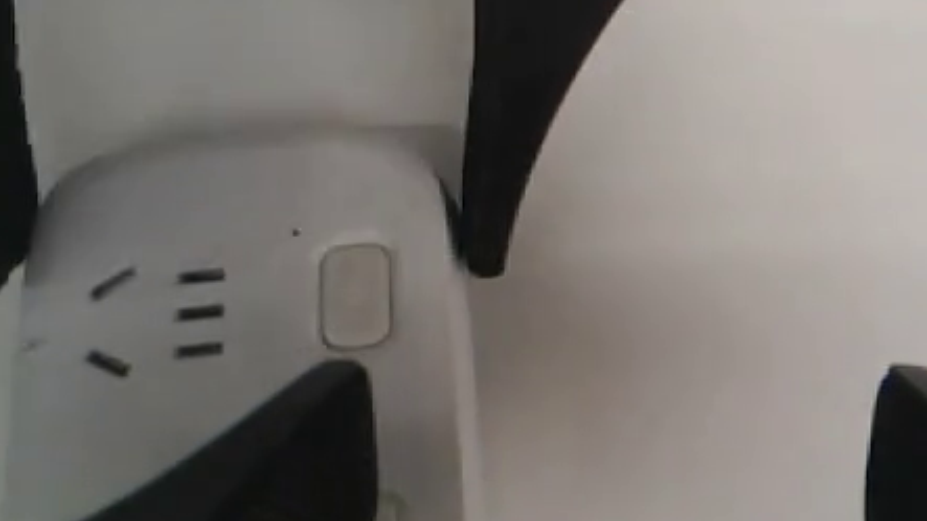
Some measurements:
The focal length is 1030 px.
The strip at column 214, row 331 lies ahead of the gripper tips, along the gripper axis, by 0.051m.
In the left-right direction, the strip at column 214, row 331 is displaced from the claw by 0.065m left.
